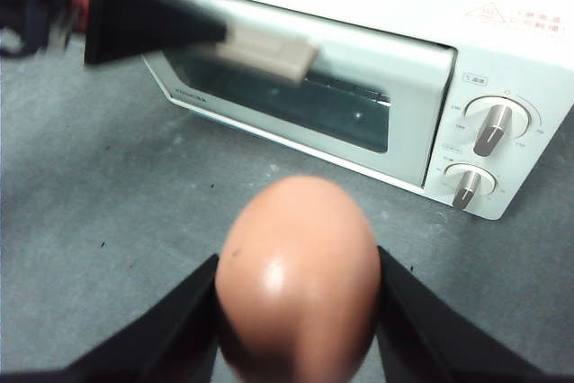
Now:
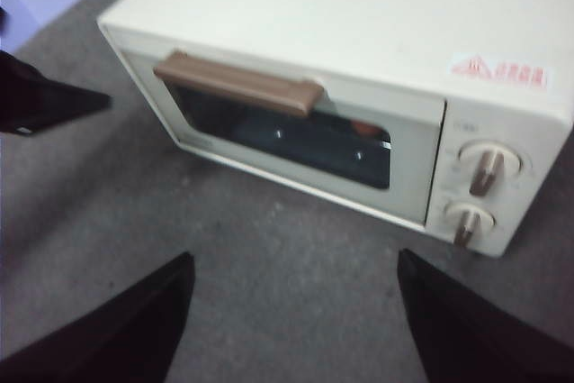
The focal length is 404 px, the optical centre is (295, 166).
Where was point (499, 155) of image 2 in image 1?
[508, 110]
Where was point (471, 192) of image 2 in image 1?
[475, 151]
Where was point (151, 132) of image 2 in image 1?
[142, 88]
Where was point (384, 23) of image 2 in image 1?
out of view
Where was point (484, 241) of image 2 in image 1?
[483, 203]
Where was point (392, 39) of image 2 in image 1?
out of view
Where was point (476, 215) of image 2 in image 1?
[477, 176]
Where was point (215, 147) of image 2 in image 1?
[209, 104]
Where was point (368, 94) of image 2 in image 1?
[372, 43]
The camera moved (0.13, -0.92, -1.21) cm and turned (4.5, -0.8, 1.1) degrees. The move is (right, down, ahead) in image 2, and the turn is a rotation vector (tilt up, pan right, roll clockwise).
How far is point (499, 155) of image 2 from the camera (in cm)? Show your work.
Match in image 1: (508, 110)
Lens distortion: small
With the camera's turn undone = (508, 110) rotated by (-4.5, 0.8, -1.1) degrees = (513, 138)
Parallax in y = 138 - 155 = -17 px
Pixels from centre = 138 - 166 = -28 px
Depth = (focal length * move down - pixels from centre * move ahead) / parallax = (404 * (-0.92) - (-28) * (-1.21)) / (-17) = (-371.68 - 33.88) / (-17) = -405.56 / (-17) = 23.9 cm
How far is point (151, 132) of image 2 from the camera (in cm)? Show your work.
Match in image 1: (142, 88)
Lens distortion: small
With the camera's turn undone = (142, 88) rotated by (-4.5, 0.8, -1.1) degrees = (149, 124)
Parallax in y = 124 - 132 = -8 px, too small to triangulate
Depth ~ 54.8 cm
